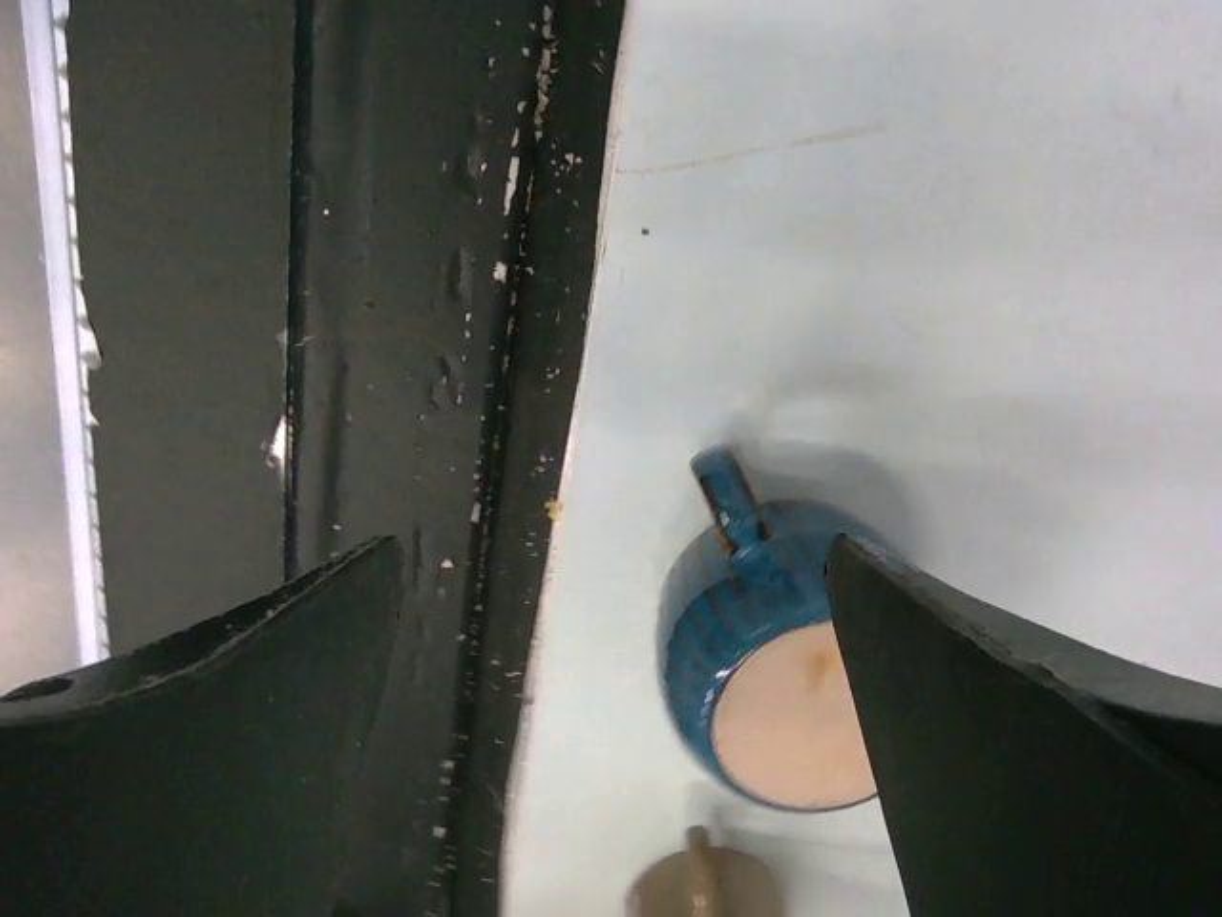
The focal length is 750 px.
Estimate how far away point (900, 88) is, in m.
0.203
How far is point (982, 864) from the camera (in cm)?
8.5
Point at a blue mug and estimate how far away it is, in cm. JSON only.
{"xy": [757, 692], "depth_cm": 19.5}
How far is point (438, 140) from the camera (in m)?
0.203
